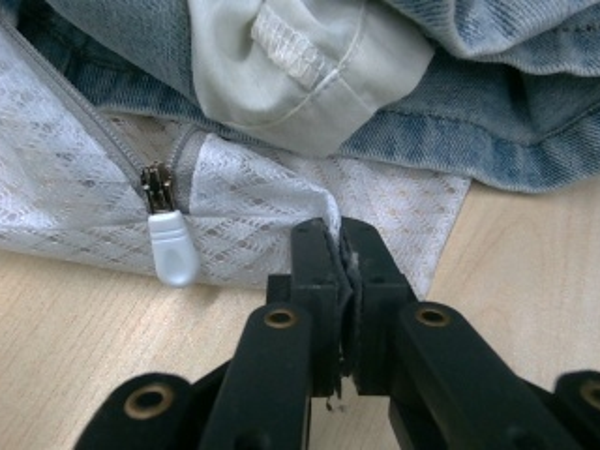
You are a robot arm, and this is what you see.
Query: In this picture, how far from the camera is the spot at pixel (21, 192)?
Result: 9.2 cm.
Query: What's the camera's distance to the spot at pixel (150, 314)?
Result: 9.3 cm.
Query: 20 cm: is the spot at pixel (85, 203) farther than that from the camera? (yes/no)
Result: No.
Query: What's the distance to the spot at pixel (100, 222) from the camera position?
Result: 9.2 cm.
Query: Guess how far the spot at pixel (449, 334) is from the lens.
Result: 6.3 cm.
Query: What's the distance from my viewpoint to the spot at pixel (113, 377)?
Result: 10.4 cm.
